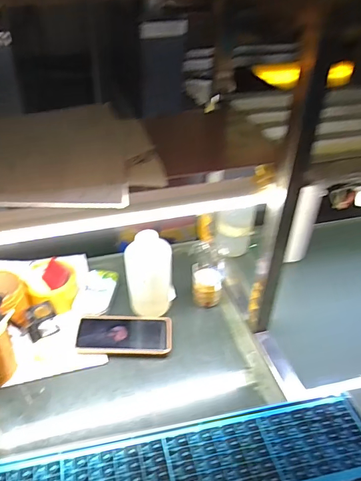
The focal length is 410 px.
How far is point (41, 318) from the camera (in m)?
0.689
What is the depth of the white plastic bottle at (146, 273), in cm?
70.8
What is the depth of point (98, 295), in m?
0.772
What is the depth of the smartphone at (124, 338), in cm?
71.1
